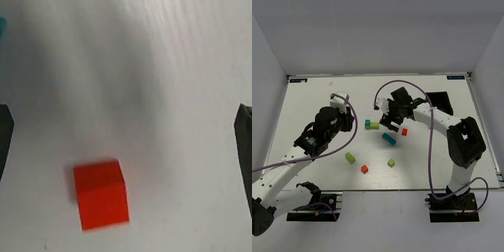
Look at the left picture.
the red cube seen at (100, 194) physical width: 2.5 cm
measured depth of the red cube seen at (100, 194): 21.3 cm
